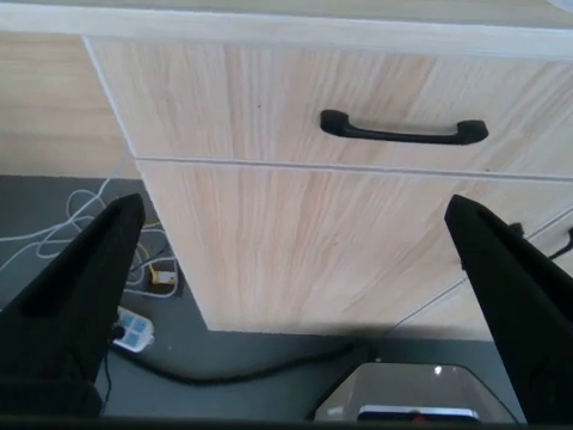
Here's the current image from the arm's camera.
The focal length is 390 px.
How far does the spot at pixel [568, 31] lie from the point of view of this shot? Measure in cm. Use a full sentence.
The camera is separated from the spot at pixel [568, 31] by 23.3 centimeters.

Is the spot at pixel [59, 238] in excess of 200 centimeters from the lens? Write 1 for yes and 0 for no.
0

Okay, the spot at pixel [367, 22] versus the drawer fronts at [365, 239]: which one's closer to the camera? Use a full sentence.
Of the two, the spot at pixel [367, 22] and the drawer fronts at [365, 239], the one nearest the camera is the spot at pixel [367, 22].

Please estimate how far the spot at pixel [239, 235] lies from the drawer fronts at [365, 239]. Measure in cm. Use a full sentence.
In the real scene, the spot at pixel [239, 235] and the drawer fronts at [365, 239] are separated by 15.1 centimeters, point to point.

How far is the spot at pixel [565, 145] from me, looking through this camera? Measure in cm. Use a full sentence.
From the viewpoint of this photo, the spot at pixel [565, 145] is 32.5 centimeters away.

